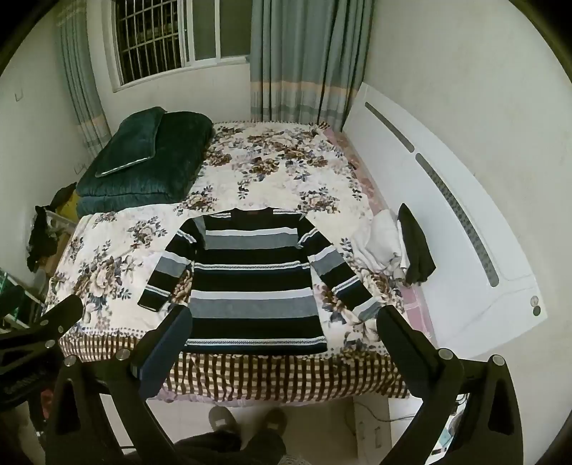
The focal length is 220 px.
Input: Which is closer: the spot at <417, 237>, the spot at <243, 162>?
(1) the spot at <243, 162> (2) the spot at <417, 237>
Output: (2) the spot at <417, 237>
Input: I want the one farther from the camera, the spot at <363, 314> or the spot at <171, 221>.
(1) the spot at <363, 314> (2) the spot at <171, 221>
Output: (2) the spot at <171, 221>
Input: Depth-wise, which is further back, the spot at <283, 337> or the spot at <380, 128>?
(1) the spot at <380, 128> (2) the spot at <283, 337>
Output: (1) the spot at <380, 128>
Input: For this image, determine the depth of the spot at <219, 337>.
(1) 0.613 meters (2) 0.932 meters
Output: (1) 0.613 meters
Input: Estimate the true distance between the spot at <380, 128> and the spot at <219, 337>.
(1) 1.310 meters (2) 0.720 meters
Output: (1) 1.310 meters
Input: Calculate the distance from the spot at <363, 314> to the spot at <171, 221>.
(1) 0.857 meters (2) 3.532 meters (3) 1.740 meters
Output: (1) 0.857 meters
